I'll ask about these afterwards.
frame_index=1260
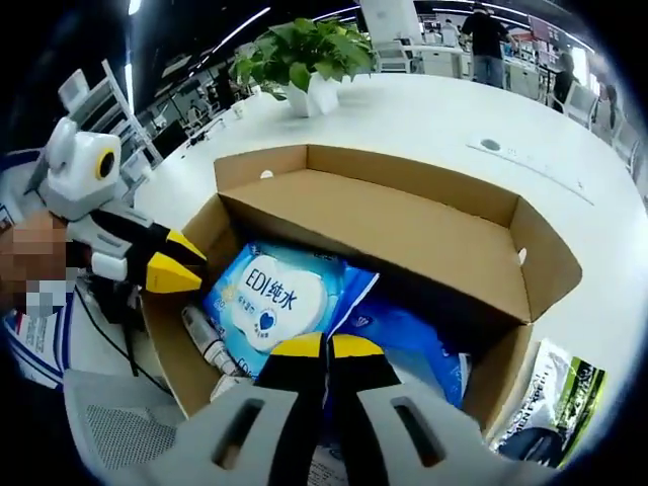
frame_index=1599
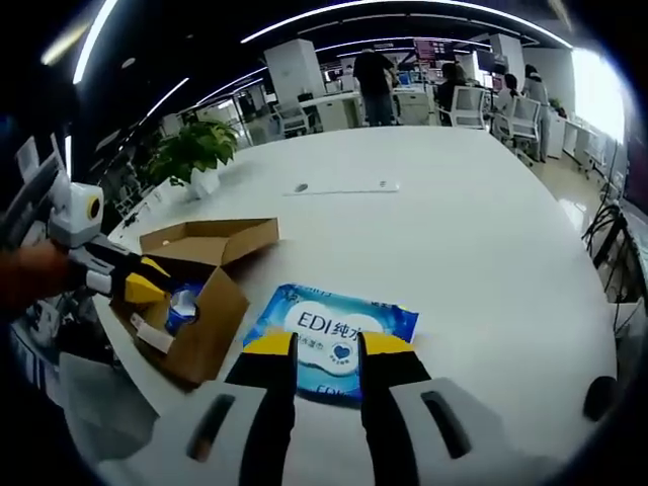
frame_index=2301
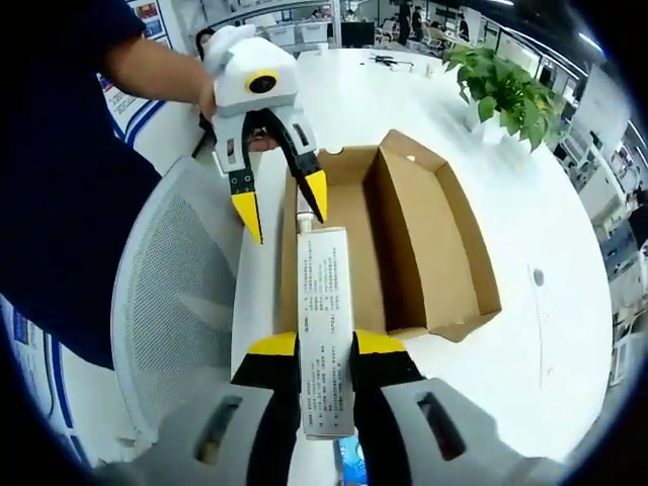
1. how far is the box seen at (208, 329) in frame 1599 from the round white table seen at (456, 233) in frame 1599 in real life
Approximately 40.0 cm.
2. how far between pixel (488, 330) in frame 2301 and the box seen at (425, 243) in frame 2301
Around 20.1 cm, point to point.
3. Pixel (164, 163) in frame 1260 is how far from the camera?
Pixel (164, 163) in frame 1260 sits about 102.1 cm away.
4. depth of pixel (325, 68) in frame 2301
The depth is 80.3 cm.
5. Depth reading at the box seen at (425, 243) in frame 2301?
I'd say 25.6 cm.
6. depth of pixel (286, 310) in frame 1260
13.7 cm, roughly.
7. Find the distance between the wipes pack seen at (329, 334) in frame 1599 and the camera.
21.0 cm or so.
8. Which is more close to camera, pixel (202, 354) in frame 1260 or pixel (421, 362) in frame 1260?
Pixel (421, 362) in frame 1260 is closest.
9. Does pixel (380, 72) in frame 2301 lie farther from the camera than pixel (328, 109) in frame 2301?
Yes
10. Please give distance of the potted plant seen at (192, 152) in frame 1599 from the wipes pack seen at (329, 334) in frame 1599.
About 72.2 cm.
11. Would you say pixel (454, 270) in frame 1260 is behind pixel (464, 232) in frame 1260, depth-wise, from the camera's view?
No
